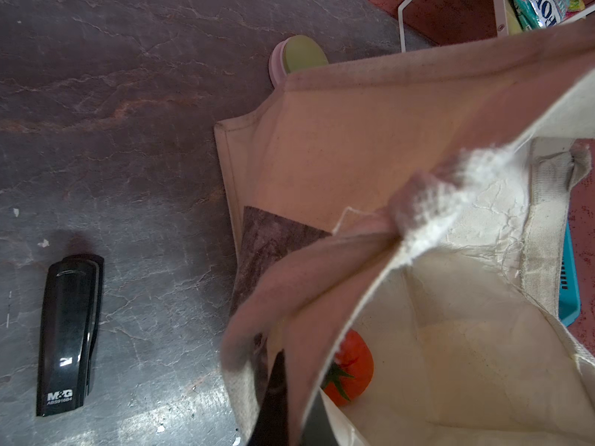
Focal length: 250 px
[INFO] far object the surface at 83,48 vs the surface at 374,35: The surface at 374,35
